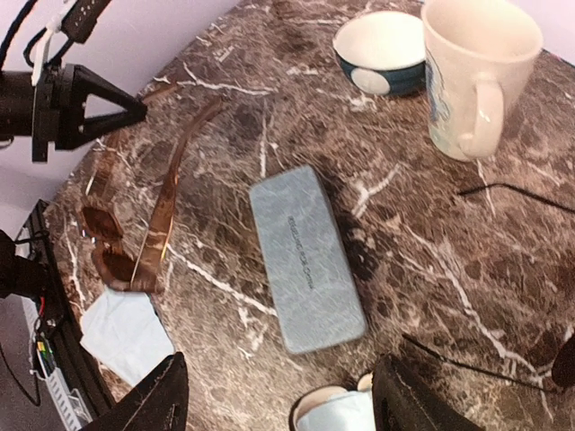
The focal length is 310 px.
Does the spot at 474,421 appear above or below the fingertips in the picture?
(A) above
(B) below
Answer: B
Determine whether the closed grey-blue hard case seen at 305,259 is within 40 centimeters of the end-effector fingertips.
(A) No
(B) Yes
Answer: B
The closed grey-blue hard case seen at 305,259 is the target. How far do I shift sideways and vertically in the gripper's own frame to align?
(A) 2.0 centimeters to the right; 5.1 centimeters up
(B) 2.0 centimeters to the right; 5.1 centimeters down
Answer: B
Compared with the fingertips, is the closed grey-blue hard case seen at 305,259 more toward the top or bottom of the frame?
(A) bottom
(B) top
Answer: B
